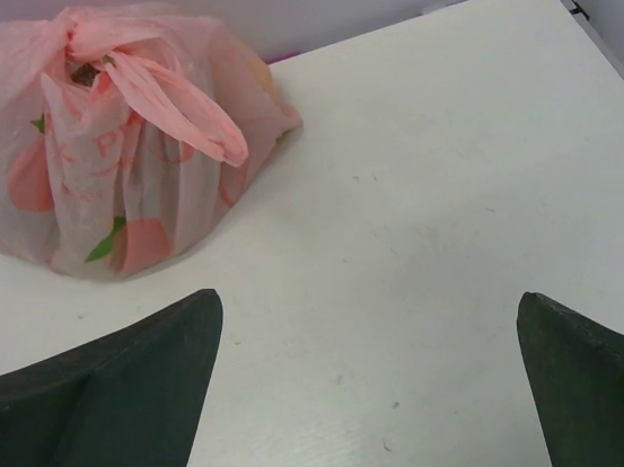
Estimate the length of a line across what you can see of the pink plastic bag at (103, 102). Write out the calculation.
True size ≈ 19.6 cm
Opposite edges: (83, 7), (140, 270)
Apparent size = √((140 − 83)² + (270 − 7)²) = 269 px
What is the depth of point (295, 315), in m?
0.389
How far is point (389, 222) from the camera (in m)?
0.418
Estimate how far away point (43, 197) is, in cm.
34.7
